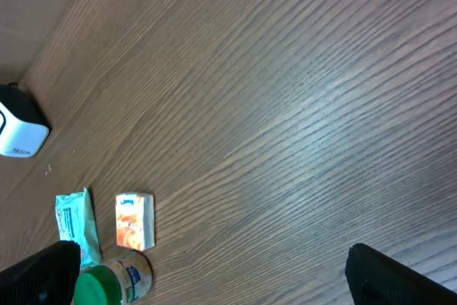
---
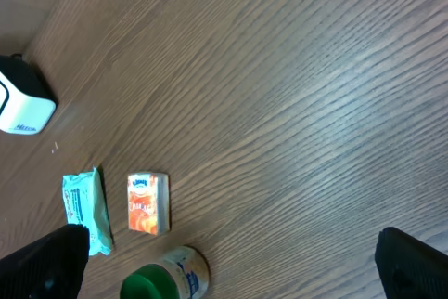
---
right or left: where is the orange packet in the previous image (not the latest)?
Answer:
left
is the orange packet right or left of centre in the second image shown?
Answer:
left
